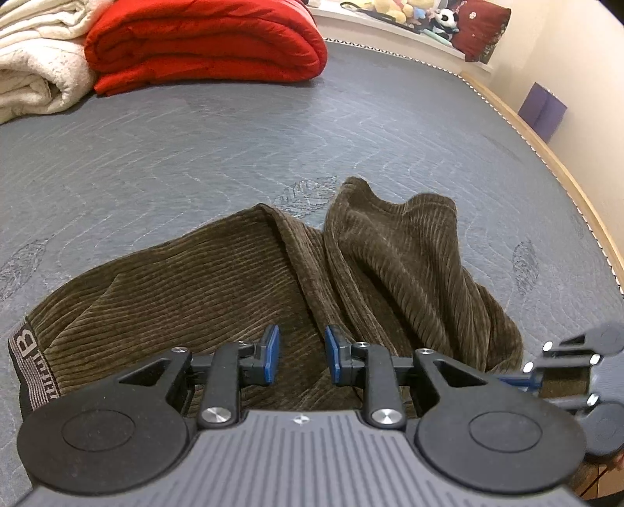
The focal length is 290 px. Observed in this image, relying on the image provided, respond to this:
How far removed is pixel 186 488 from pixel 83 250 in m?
0.376

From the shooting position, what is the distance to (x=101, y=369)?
223 mm

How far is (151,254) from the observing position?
30.3 centimetres

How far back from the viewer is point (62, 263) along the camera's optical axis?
0.928 ft

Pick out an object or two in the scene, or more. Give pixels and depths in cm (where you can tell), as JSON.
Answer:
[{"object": "bunched leg", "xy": [408, 264]}, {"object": "folded red blanket", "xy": [202, 43], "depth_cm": 47.8}, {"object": "grey mattress", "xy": [234, 136], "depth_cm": 46.7}, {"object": "purple box", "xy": [542, 112]}, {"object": "white blanket", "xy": [35, 59]}]

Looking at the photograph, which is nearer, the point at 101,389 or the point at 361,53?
the point at 101,389

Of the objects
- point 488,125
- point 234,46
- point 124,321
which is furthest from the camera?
point 488,125

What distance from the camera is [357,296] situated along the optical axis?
297 mm

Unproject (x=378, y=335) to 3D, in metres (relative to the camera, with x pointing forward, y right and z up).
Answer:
(0.273, 0.072, -0.067)

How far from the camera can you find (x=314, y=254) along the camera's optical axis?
33.3 cm

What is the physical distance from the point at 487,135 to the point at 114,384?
99.3 centimetres

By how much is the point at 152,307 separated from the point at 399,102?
2.503 feet

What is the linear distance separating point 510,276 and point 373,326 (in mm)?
301

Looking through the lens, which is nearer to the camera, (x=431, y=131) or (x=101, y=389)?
(x=101, y=389)

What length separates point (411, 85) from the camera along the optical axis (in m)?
0.811

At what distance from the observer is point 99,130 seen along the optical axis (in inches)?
17.17

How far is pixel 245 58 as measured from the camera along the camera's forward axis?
0.544 m

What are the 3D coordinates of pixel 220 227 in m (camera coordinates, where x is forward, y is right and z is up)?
(0.334, -0.099, 0.046)
